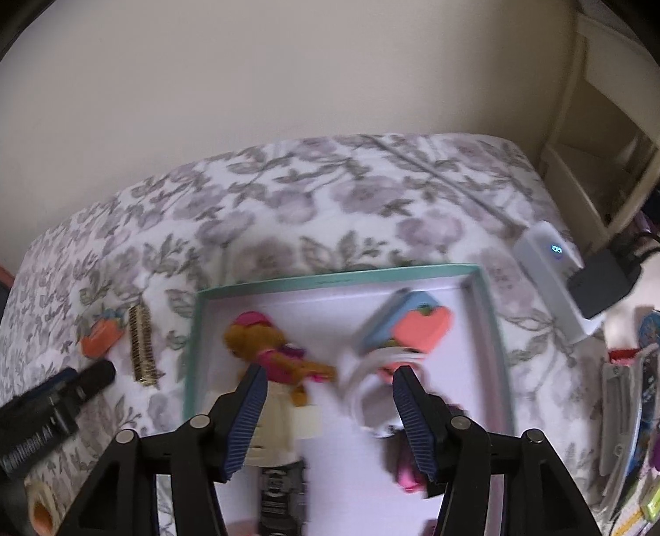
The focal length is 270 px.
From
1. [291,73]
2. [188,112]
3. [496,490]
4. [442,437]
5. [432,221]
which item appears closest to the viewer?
[442,437]

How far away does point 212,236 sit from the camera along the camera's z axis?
27.7cm

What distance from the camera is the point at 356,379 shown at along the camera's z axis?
0.16 metres

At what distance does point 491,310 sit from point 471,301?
0.098 feet

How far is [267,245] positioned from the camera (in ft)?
0.85

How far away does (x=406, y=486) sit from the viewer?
0.12m

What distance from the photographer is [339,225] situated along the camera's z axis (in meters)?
0.26

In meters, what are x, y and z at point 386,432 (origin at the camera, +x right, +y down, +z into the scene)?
(0.034, 0.096, 0.136)

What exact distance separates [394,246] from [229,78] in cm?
31.1

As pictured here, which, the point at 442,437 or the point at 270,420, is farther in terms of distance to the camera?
the point at 270,420

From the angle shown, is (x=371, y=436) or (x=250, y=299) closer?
(x=371, y=436)

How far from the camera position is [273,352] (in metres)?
0.17

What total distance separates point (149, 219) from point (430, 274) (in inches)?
14.29

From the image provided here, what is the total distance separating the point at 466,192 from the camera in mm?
264

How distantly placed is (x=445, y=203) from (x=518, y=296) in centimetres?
12.0

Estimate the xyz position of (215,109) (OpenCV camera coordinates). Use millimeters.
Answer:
(-161, -234, 317)

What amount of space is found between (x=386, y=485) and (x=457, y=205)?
26.5cm

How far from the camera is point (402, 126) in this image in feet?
1.14

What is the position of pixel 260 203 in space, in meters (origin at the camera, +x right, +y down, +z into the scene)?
(-0.077, -0.073, 0.292)

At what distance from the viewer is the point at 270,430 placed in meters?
0.14

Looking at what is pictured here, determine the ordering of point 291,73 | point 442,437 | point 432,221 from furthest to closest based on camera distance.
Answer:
point 291,73 > point 432,221 > point 442,437

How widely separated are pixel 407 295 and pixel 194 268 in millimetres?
210

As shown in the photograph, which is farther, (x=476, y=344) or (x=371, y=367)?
(x=476, y=344)
